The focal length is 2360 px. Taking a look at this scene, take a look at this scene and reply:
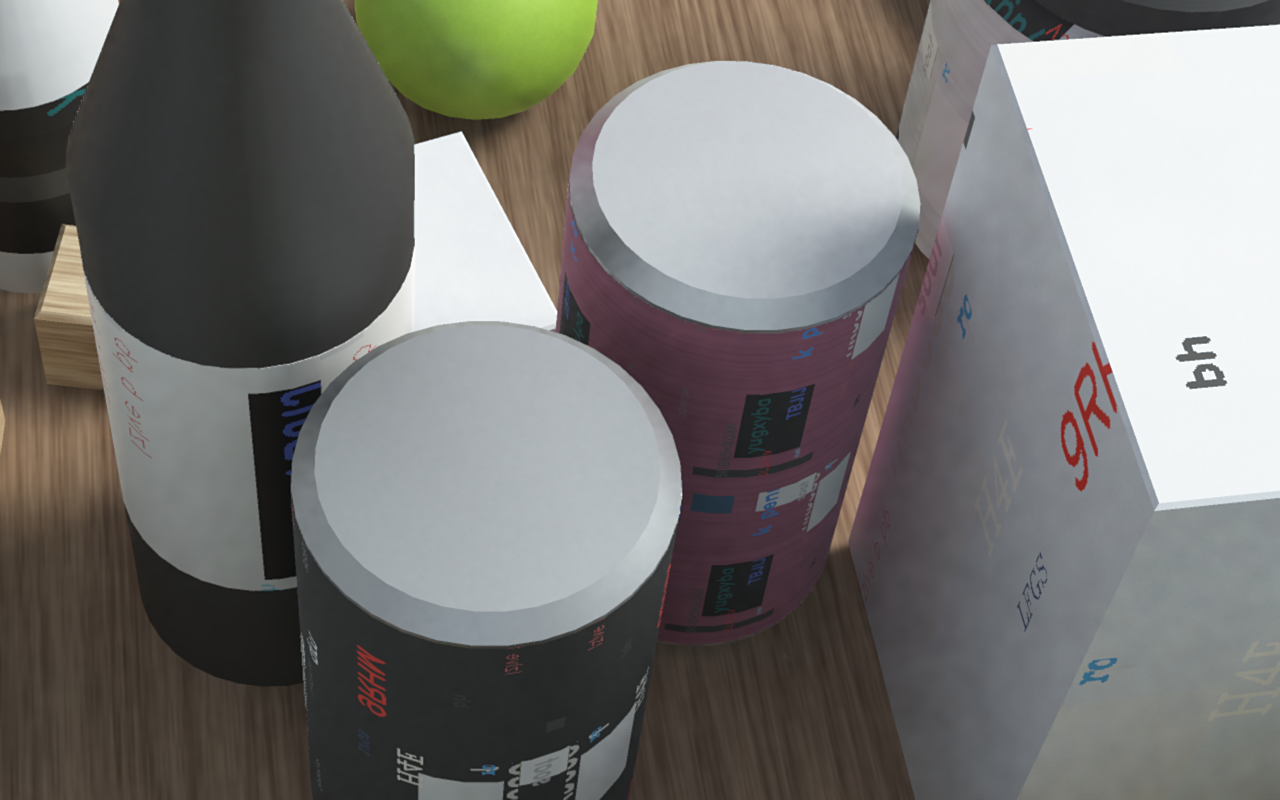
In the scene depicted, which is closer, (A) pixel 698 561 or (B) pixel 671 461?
(B) pixel 671 461

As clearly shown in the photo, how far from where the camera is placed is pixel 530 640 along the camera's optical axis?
0.381 metres

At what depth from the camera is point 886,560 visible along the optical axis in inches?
19.91

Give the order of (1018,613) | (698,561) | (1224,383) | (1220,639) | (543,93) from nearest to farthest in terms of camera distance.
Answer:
(1224,383), (1220,639), (1018,613), (698,561), (543,93)

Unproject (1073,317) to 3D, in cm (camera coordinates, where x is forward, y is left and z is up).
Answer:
(37.9, -7.0, 1.3)

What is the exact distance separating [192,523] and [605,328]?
90 millimetres

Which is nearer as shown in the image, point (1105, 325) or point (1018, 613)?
point (1105, 325)

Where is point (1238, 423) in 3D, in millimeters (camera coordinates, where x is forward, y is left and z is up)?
(362, -92, -4)

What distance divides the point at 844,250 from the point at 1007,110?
43 millimetres

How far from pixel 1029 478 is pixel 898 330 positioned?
170 mm

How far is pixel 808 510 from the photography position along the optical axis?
19.00 inches

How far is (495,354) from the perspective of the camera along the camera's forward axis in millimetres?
409

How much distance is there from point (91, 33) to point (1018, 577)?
233 millimetres

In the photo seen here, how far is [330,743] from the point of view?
436 millimetres

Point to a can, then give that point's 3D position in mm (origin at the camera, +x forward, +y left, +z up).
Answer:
(742,311), at (421, -18, 16)

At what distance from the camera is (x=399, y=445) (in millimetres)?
396

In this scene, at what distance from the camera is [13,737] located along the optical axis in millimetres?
493

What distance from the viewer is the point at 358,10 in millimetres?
579
